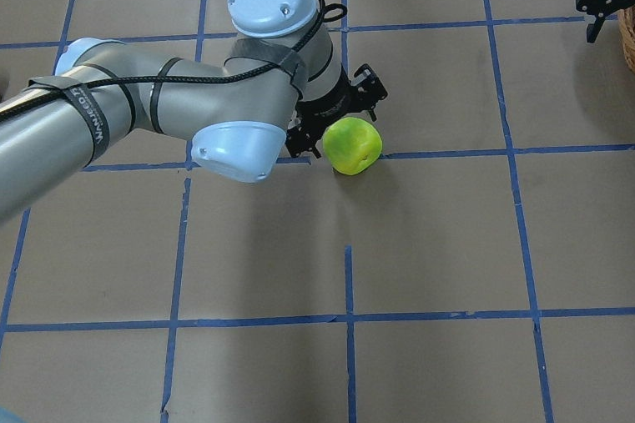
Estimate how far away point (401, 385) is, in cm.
74.5
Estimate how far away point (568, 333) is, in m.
0.765
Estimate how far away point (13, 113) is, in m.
0.421
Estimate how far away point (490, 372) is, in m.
0.749
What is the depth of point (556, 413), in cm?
72.4
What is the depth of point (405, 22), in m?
0.981
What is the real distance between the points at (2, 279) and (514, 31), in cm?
87.1
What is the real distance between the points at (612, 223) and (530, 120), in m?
0.191
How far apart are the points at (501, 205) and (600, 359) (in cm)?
23.4
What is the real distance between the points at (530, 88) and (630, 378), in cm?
43.6
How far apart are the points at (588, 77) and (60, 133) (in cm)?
78.0
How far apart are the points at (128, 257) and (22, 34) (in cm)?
47.6
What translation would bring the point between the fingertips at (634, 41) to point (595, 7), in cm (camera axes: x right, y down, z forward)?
-5.8, -2.7, -3.5
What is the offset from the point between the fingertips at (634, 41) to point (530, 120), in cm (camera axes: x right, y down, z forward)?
-2.1, 6.4, 27.0
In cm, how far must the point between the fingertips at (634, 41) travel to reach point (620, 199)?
28.8
